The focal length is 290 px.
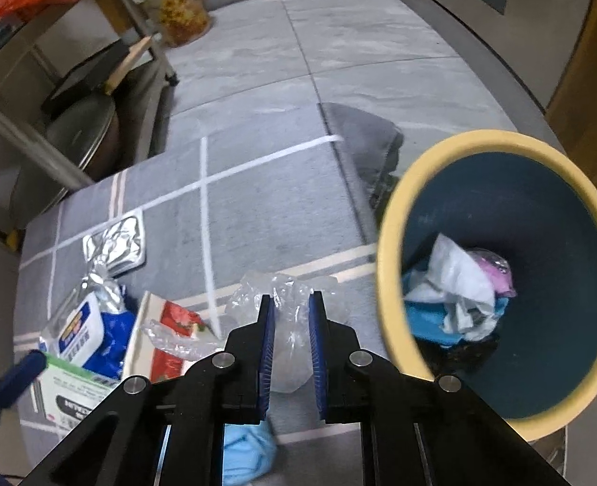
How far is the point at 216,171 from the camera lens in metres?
0.284

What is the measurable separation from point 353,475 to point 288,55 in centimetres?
89.1

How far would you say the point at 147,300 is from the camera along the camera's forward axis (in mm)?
192

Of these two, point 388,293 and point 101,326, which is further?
point 101,326

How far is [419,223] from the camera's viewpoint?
0.292 m

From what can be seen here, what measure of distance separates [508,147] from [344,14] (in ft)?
2.921

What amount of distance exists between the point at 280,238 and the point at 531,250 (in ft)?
1.014

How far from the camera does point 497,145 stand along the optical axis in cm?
20.8

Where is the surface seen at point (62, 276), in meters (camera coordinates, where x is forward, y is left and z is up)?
(0.279, 0.297, -0.045)

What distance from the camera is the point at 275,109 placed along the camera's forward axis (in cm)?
62.4

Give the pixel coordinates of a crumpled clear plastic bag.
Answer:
(288, 298)

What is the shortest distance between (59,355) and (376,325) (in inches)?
12.62

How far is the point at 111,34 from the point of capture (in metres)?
0.870

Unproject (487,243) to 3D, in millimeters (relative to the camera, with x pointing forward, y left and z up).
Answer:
(340, -259, -2)

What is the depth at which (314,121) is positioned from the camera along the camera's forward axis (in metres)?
0.281

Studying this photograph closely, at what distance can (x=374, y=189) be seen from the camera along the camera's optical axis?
353 mm

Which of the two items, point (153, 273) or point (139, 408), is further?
point (153, 273)

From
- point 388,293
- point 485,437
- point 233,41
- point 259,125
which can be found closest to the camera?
point 485,437

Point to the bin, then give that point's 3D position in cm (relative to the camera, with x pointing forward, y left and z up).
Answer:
(392, 223), at (19.7, -6.6, 1.4)
